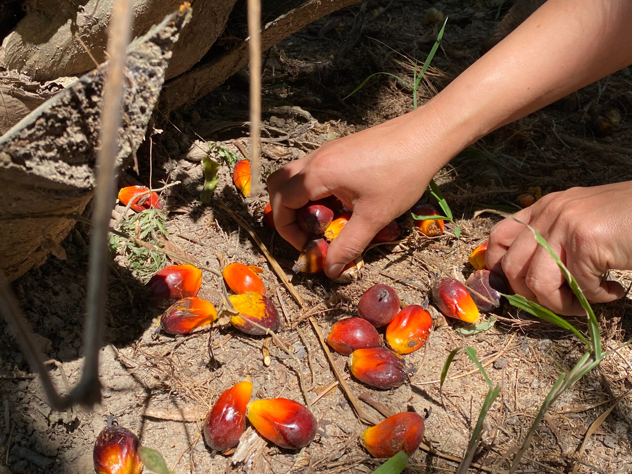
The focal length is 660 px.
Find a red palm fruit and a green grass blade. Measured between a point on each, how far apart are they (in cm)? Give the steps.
Red palm fruit: at (228, 417), depth ~ 35.9 cm
Green grass blade: at (545, 315), depth ~ 33.4 cm
Difference across the image ~ 17.4 cm
Depth difference = 35.9 - 33.4 = 2.5 cm
Straight-line distance = sqrt(difference across the image**2 + depth difference**2) = sqrt(17.4**2 + 2.5**2) = 17.6 cm
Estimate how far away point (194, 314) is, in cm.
40.1
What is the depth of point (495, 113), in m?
0.416
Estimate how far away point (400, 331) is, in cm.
40.9
